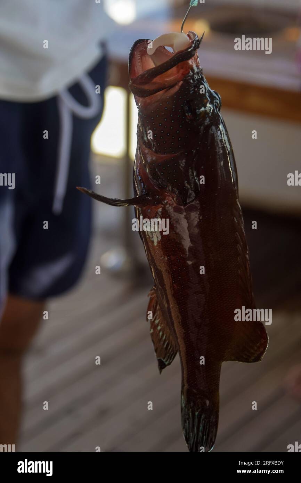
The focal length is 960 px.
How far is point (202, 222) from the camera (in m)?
0.813
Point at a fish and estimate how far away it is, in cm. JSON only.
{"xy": [194, 231], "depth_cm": 81.4}
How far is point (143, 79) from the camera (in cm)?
78.5
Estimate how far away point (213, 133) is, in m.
0.817
